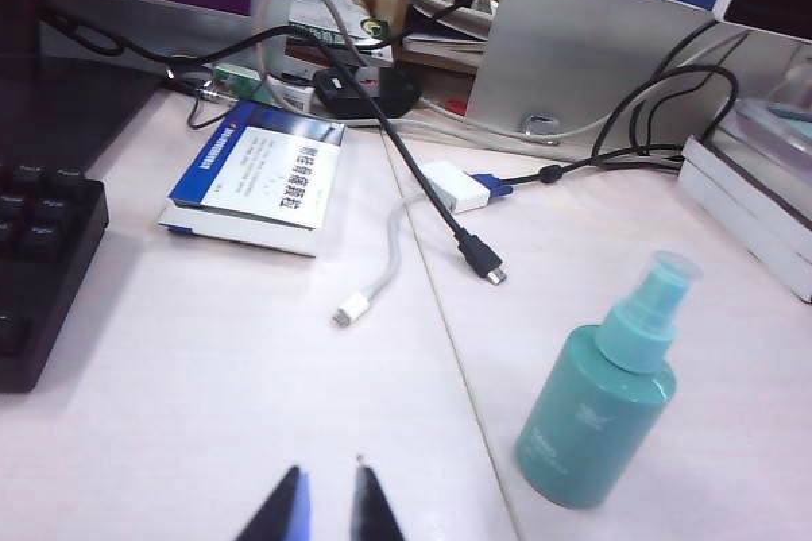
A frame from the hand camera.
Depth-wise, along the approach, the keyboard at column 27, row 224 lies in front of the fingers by 0.207 m.
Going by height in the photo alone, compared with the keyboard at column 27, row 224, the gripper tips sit lower.
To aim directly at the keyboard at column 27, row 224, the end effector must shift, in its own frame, down.
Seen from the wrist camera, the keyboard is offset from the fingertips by 0.175 m to the left.
